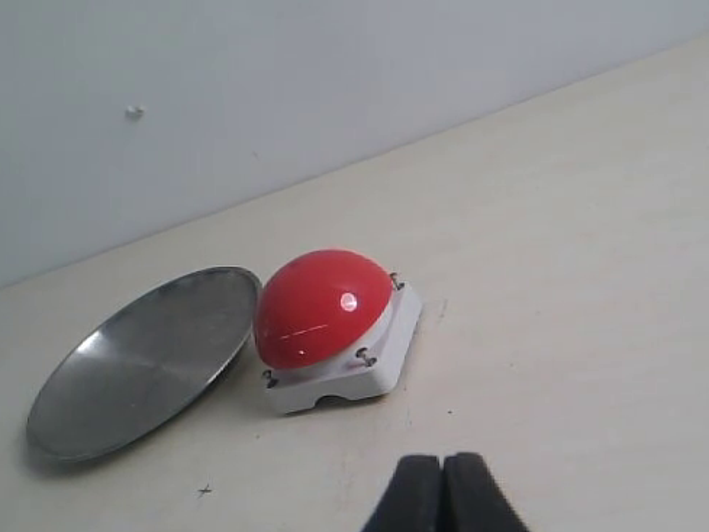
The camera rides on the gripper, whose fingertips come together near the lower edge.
Compute the lateral displacement of the red button located at <322, 309> from the center of the fingertips.
left: 6.2 centimetres
Teleop check — nudging the hand 50 centimetres forward, would it still be short of the red button located at <322, 309>?
no
